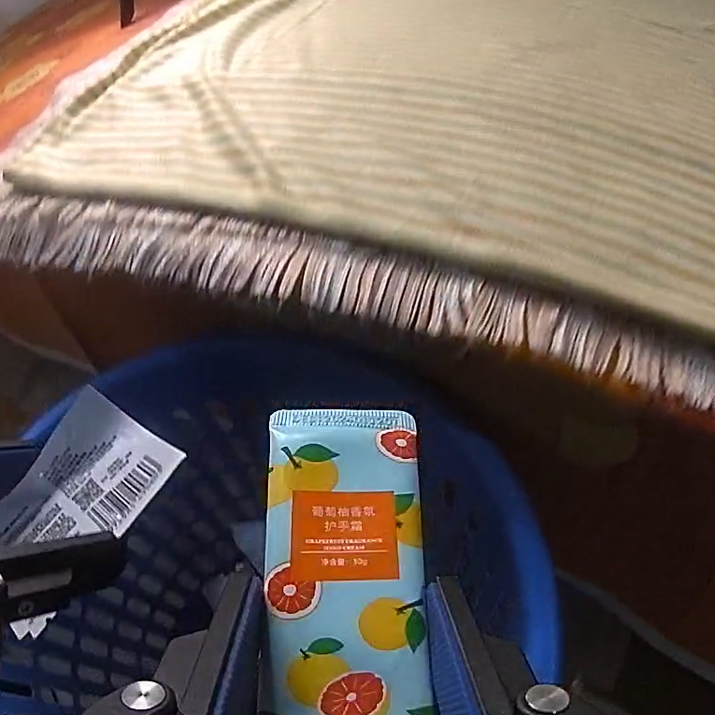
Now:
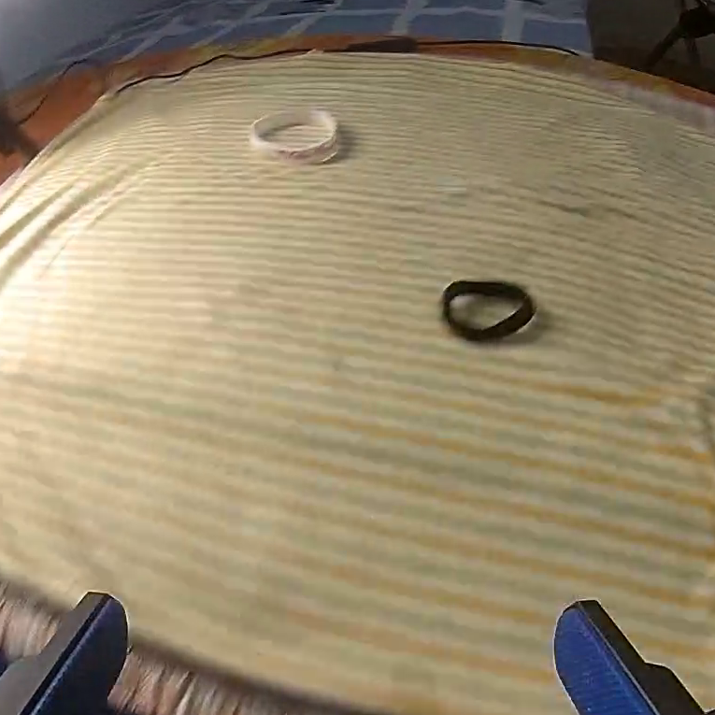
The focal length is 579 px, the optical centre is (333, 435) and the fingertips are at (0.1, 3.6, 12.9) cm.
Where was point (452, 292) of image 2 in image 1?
out of view
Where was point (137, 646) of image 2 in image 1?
[497, 277]
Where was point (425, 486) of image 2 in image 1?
out of view
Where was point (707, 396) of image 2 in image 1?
out of view
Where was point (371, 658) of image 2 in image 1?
out of view
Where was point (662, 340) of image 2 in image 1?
out of view
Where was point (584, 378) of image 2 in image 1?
out of view
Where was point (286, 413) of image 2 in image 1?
[614, 123]
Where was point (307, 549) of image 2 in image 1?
[665, 219]
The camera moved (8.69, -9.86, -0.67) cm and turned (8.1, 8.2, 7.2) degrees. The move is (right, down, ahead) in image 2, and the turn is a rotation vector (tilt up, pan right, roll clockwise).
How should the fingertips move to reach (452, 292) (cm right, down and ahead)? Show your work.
In image 1: out of view, so can't triangulate
Estimated depth ≈ 24.8 cm
Right of the camera ≈ 5.3 cm
Down from the camera ≈ -6.4 cm
Offset = (right, down, depth) − fingertips = (5.3, -6.4, 24.8) − (0.1, 3.6, 12.9) = (5.2, -10.0, 11.9) cm
Between the fingers? no
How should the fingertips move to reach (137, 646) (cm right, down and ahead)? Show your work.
In image 1: (497, 277)
Lens distortion: too large to triangulate
Estimated depth ≈ 18.1 cm
Right of the camera ≈ -6.7 cm
Down from the camera ≈ 7.2 cm
Offset = (right, down, depth) − fingertips = (-6.7, 7.2, 18.1) − (0.1, 3.6, 12.9) = (-6.8, 3.6, 5.2) cm
Between the fingers? no
